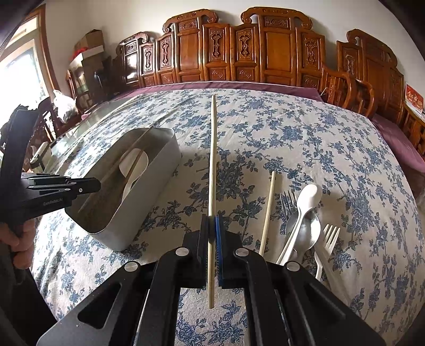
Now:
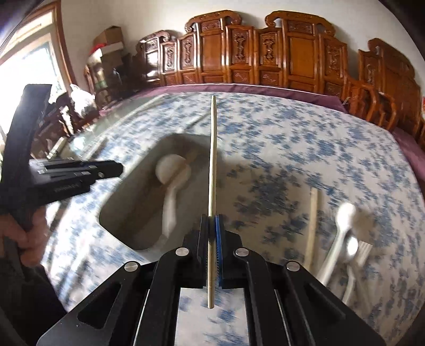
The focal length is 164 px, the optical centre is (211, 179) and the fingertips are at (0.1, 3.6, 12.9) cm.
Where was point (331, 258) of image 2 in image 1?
[292, 243]
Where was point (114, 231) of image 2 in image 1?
[82, 222]
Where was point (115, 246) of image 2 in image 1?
[83, 236]
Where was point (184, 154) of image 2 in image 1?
[144, 147]
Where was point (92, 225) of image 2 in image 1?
[66, 220]
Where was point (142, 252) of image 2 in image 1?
[103, 239]
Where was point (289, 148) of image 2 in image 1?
[251, 135]
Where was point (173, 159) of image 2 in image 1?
[134, 153]
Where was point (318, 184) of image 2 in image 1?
[278, 168]
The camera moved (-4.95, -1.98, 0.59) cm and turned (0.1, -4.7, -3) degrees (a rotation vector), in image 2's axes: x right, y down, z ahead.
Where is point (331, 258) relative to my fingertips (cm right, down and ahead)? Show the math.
In image 1: (292, 243)
Lens distortion: too large to triangulate
Depth ~ 14.2 cm
Right of the camera ~ 14.7 cm
Down from the camera ~ 9.5 cm
From the fingertips = (right, down, depth) - fingertips = (14.7, 9.5, 14.2) - (0.1, 3.6, 12.9) = (14.6, 5.9, 1.3) cm
If I closed now, would that point be between the fingertips? no
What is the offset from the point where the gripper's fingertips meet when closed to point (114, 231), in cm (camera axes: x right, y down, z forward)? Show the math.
In image 1: (82, 222)
Lens distortion: significant, but it mostly cancels in the depth
With the camera's turn undone = (82, 222) rotated by (-0.1, 4.7, 3) degrees = (101, 214)
Shift in y = 214 - 231 = -17 px
Pixels from centre = 214 - 179 = 35 px
Depth = (focal length * move down - pixels from centre * move ahead) / shift = (164 * (-1.98) - 35 * 0.59) / (-17) = (-324.72 - 20.65) / (-17) = -345.37 / (-17) = 20.3 cm
Right of the camera ~ -14.4 cm
Down from the camera ~ 7.6 cm
From the fingertips = (right, down, depth) - fingertips = (-14.4, 7.6, 20.3) - (0.1, 3.6, 12.9) = (-14.5, 4.0, 7.4) cm
If I closed now, would that point be between the fingertips? no
